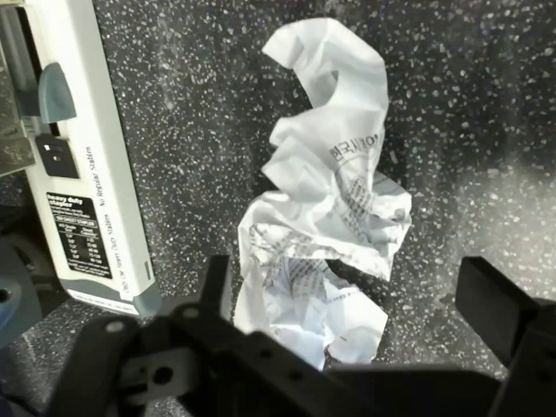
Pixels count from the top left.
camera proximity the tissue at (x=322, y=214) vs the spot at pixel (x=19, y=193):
the tissue at (x=322, y=214)
